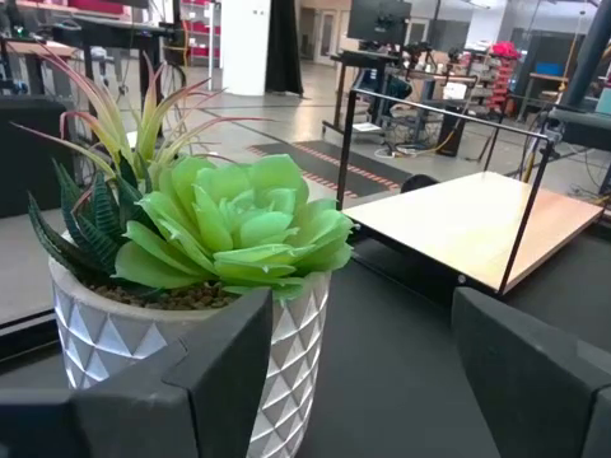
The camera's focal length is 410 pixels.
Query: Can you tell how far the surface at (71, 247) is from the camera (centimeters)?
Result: Roughly 15.4cm from the viewpoint.
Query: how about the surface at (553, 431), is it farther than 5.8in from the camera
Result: no
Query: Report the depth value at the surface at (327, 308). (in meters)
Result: The surface at (327, 308) sits about 0.342m away.
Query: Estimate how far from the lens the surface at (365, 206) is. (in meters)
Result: Estimated at 0.472m.
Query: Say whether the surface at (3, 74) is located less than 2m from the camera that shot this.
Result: no
